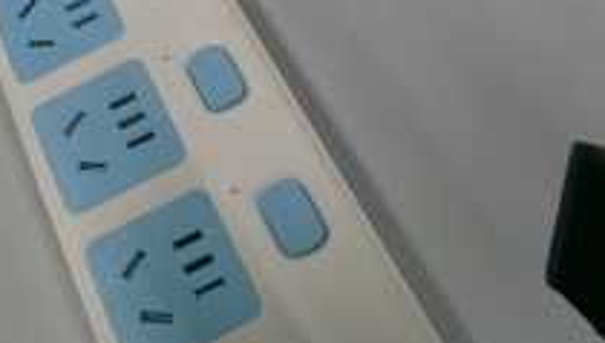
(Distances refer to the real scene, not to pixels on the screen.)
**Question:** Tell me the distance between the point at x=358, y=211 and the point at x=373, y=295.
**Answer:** approx 1.9 cm

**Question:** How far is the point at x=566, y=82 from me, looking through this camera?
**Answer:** Somewhere near 19.3 cm.

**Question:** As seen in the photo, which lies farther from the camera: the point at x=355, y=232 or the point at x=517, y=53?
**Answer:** It would be the point at x=517, y=53.

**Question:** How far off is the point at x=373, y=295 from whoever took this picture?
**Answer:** Approximately 14.9 cm.

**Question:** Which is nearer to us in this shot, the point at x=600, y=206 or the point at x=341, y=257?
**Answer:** It looks like the point at x=600, y=206 is nearer.

